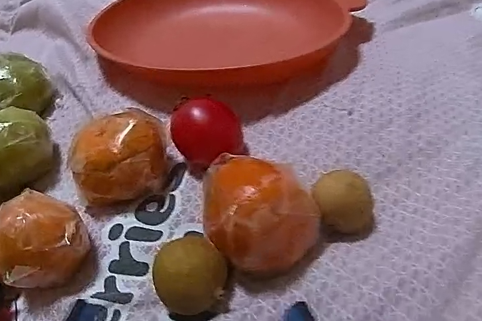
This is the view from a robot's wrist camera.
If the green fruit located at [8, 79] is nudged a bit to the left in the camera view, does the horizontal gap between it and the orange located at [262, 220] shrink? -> no
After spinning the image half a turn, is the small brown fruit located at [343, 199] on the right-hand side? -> no
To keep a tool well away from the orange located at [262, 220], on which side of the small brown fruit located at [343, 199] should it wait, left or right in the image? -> right
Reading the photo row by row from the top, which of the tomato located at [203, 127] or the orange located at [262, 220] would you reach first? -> the tomato
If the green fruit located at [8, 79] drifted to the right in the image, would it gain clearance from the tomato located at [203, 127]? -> no
